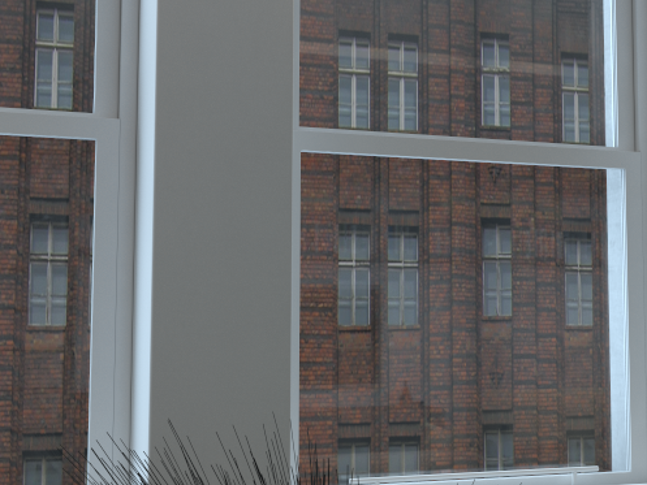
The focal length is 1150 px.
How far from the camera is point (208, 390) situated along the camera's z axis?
10.6 ft

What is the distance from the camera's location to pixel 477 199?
389 cm

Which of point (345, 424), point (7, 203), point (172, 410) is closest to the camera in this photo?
point (172, 410)

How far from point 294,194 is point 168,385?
31.6 inches

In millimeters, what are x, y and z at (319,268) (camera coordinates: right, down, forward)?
(-11, 83, 3704)

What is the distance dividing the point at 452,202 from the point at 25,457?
5.12 ft

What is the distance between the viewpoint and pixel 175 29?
327 centimetres

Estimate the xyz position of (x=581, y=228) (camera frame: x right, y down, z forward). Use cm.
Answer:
(90, -5, 400)

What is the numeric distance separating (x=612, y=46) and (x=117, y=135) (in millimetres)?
1823

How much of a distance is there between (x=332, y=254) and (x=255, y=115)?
0.61m

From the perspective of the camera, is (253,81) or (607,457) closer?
(253,81)

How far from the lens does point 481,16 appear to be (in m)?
3.99

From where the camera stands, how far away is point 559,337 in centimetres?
395

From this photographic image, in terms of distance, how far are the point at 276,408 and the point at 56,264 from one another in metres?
0.79

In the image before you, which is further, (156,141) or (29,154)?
(29,154)

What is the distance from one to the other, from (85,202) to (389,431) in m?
1.20

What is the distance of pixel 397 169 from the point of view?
3.81m

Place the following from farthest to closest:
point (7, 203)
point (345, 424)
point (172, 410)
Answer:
point (345, 424) > point (7, 203) > point (172, 410)

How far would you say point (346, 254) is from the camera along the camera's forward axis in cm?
374

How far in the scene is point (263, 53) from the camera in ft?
11.0

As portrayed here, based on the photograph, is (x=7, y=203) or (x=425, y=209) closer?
(x=7, y=203)

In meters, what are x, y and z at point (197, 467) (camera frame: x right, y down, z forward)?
(-0.34, 0.62, 3.21)

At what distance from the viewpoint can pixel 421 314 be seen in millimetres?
3799
